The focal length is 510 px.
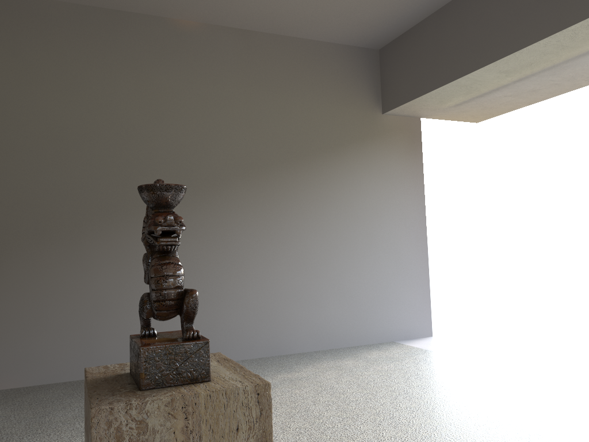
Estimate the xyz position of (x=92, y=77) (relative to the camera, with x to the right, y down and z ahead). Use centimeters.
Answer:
(-164, -113, 415)

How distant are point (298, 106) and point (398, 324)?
239cm

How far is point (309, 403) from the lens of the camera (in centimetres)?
311

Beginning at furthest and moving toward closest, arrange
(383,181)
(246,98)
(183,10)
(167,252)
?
(383,181)
(246,98)
(183,10)
(167,252)

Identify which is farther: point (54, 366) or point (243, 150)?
point (243, 150)

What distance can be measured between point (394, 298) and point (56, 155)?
337 cm

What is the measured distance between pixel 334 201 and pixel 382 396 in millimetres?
2174

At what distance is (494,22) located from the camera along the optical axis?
3878 millimetres

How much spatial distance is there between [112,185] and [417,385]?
9.15ft

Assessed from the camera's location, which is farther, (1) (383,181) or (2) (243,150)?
(1) (383,181)

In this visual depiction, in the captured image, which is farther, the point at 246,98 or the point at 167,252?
the point at 246,98

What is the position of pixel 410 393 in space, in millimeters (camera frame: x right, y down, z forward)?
(736, 1130, 3240)

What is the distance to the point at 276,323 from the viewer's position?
182 inches

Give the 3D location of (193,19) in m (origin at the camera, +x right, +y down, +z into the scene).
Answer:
(-0.89, -1.73, 4.49)

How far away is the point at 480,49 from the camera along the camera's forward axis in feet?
13.2

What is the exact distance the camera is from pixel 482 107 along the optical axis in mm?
5139

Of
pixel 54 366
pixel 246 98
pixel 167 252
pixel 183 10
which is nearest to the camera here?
pixel 167 252

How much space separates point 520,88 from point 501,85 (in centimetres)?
24

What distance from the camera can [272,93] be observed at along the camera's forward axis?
4.79m

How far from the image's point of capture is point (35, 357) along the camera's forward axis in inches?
151

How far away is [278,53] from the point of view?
485cm

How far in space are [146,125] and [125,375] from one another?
3.61 m

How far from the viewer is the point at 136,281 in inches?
164
